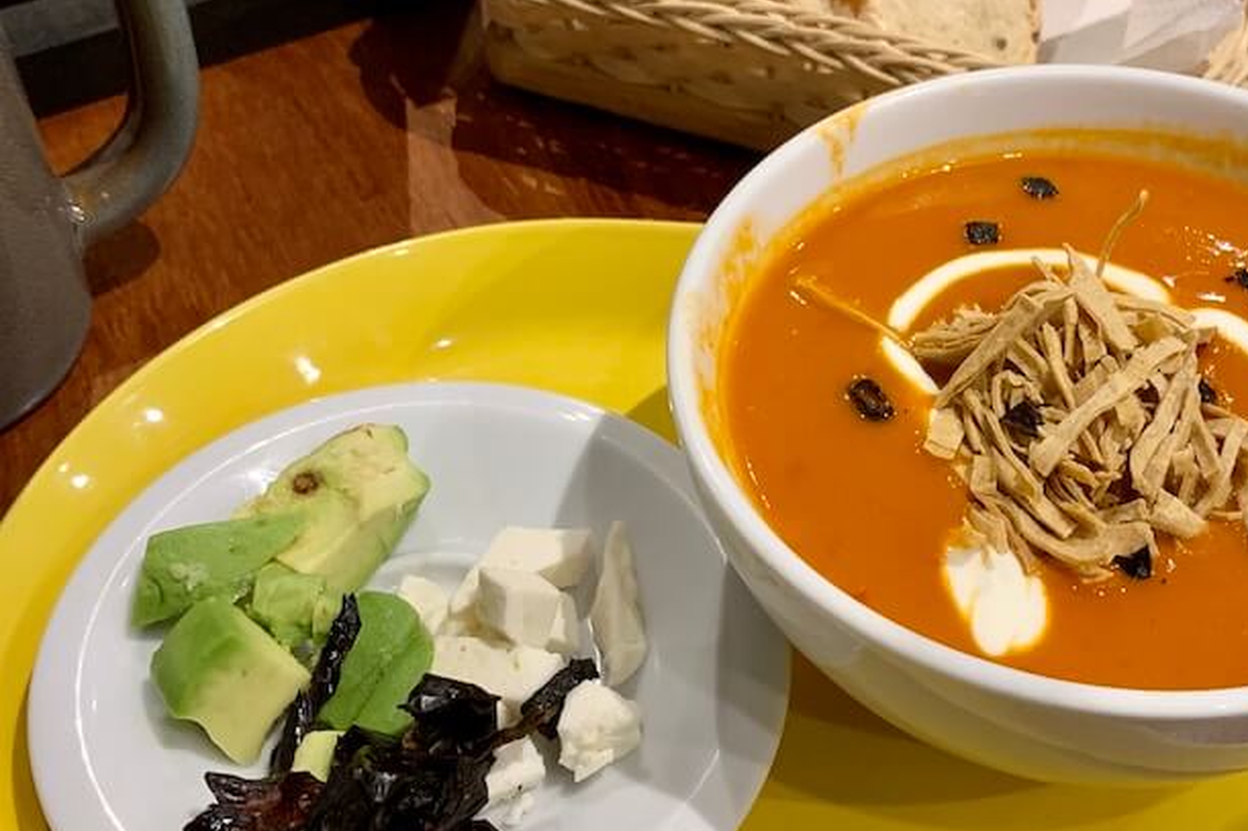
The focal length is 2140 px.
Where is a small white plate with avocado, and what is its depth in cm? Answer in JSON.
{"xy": [278, 633], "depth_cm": 44.3}
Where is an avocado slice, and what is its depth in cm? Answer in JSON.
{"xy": [346, 503], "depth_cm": 46.0}
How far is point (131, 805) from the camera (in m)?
0.420
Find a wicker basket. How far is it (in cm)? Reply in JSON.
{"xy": [758, 35], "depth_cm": 53.8}
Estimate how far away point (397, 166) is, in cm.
58.4
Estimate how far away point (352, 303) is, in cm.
52.1
